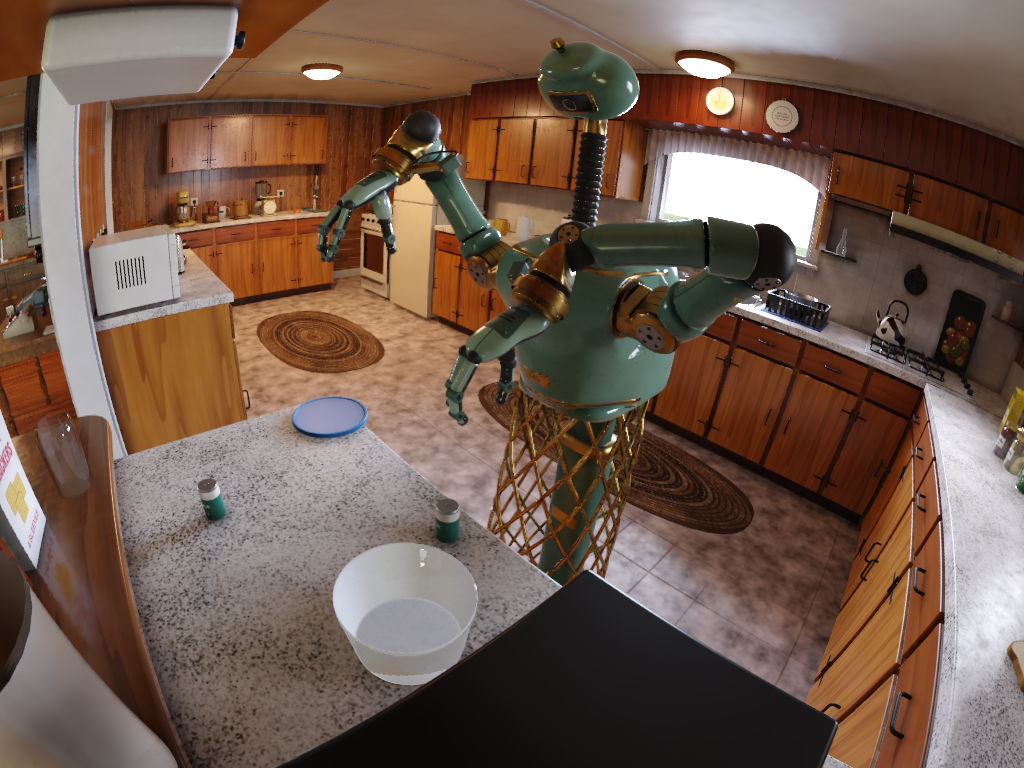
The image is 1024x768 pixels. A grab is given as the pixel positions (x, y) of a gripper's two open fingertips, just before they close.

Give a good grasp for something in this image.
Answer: [[428, 521], [466, 522]]

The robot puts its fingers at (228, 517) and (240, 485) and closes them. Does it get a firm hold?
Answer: No

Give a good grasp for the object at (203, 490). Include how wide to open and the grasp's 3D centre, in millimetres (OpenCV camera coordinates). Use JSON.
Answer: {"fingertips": [[195, 505], [228, 496]], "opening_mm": 53, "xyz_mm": [-439, 171, 575]}

